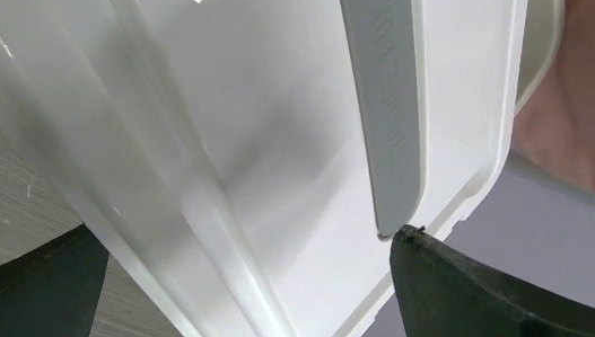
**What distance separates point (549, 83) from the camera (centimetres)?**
It's about 34.8 centimetres away.

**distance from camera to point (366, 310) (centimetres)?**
Point (366, 310) sits about 23.2 centimetres away.

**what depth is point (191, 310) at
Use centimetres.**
I'd say 13.6 centimetres.

